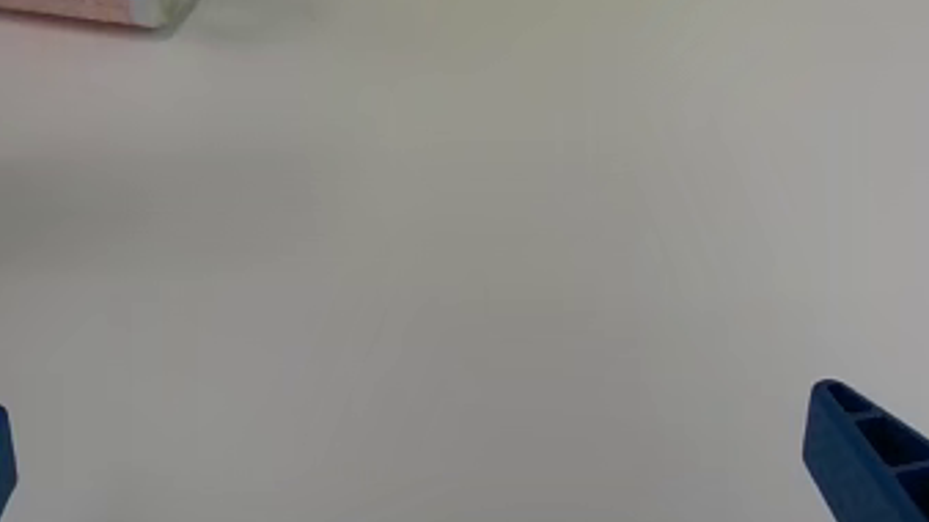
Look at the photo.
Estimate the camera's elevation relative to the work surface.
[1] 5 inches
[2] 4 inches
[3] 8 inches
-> 3
